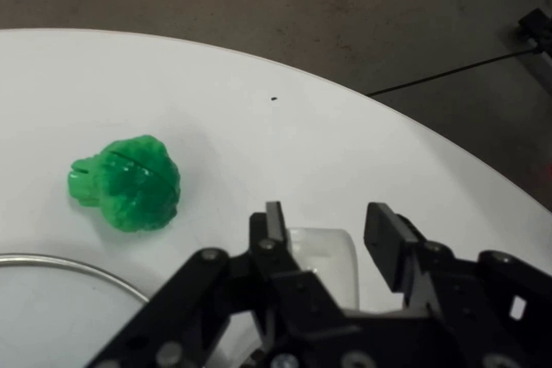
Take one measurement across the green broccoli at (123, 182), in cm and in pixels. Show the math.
Physical span ≈ 5.1 cm
Edges: (105, 146), (148, 231)
Apparent span = √((148 - 105)² + (231 - 146)²) = 95 px
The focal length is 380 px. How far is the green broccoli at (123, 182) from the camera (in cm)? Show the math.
Depth = focal length × physical span / apparent span = 380 × 5.1 / 95 = 20.4 cm
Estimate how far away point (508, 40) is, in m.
1.127
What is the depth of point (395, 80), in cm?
105.2
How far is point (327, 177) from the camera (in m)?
0.252
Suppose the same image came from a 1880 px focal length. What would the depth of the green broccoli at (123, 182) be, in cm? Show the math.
Depth = focal length × physical span / apparent span = 1880 × 5.1 / 95 = 100.9 cm
